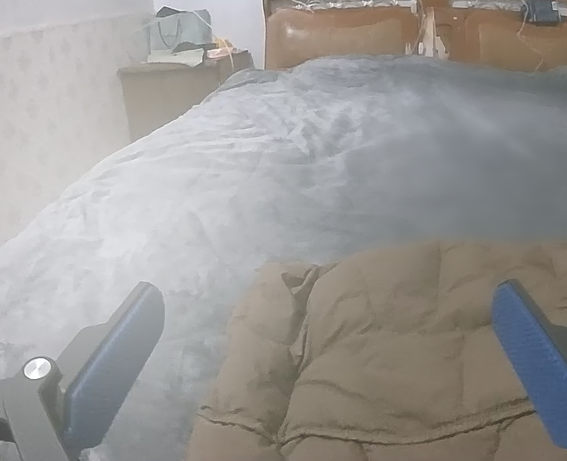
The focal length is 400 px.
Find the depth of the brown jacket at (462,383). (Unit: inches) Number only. 9
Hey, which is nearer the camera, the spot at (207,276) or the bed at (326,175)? spot at (207,276)
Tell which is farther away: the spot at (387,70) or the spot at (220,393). spot at (387,70)
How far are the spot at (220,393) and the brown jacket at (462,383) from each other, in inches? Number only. 6
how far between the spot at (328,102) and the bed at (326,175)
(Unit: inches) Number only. 22
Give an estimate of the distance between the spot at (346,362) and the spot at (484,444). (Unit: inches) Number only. 5
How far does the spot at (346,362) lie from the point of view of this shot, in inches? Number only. 11
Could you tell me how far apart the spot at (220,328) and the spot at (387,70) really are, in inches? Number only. 54
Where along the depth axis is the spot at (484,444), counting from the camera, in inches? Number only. 7
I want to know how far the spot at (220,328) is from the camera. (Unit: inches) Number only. 16
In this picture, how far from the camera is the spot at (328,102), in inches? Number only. 48
